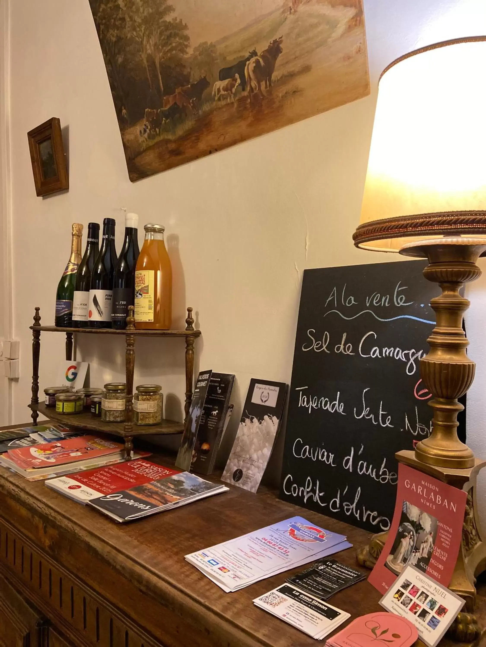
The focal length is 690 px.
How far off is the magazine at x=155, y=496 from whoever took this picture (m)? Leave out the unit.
1.169
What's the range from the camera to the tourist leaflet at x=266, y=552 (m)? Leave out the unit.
0.996
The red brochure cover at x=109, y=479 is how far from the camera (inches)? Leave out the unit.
49.4
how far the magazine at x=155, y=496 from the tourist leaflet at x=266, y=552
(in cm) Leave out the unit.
25.3
